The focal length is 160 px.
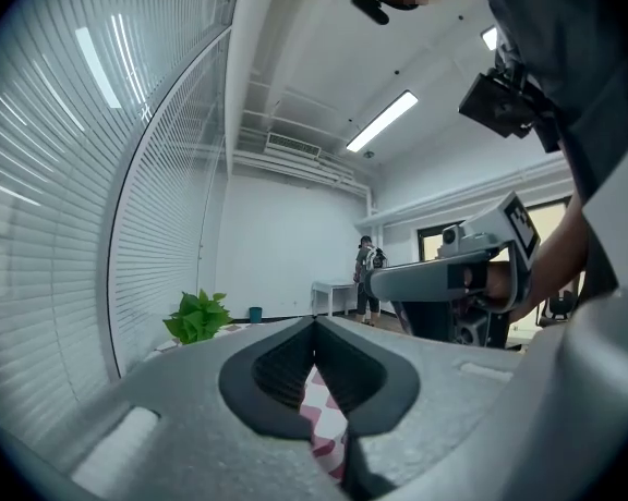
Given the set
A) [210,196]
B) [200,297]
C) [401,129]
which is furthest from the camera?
[401,129]

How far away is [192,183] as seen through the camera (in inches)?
35.40

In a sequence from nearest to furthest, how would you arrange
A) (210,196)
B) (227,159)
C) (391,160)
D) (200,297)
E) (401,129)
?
(200,297)
(210,196)
(227,159)
(401,129)
(391,160)

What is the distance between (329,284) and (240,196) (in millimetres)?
2195

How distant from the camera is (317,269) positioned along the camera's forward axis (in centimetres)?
326.0

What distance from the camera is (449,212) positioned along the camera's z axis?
233.0 centimetres

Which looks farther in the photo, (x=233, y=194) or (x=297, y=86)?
(x=233, y=194)

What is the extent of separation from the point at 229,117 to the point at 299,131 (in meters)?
1.590

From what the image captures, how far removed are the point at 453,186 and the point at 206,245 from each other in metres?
3.574

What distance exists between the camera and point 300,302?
119.82 inches

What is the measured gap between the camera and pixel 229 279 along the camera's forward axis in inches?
98.02

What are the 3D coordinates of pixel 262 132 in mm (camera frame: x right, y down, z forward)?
(-907, -2035, 2361)

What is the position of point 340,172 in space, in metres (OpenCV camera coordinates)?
(0.545, -1.587, 3.093)

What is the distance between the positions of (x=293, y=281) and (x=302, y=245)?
0.704 meters

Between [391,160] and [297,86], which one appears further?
[391,160]

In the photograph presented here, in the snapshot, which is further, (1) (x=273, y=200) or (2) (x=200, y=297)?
(1) (x=273, y=200)

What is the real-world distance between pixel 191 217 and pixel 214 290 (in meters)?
1.599

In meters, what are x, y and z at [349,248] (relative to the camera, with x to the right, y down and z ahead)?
(0.802, -0.033, 3.664)

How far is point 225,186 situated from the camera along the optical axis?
7.447 ft

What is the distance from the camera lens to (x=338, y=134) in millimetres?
2598

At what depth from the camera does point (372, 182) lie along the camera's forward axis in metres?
3.740

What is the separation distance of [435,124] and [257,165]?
3.230 meters

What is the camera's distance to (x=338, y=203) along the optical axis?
3660mm
